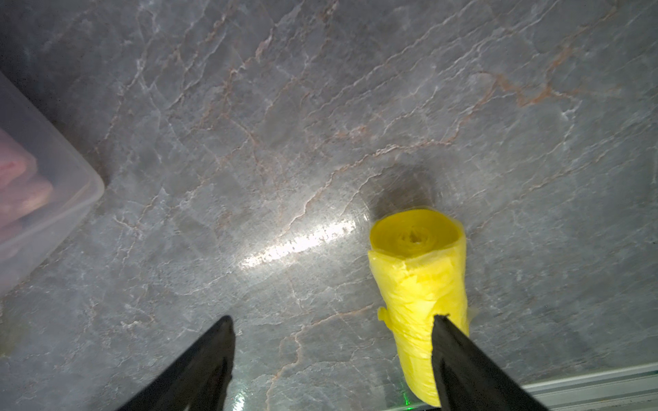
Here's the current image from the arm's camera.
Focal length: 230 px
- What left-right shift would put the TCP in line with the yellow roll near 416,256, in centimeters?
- 4.1 centimeters to the right
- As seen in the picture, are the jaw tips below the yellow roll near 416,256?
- yes
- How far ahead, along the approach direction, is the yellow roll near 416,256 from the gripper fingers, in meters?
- 0.026 meters
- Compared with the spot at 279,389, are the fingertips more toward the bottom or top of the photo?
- top
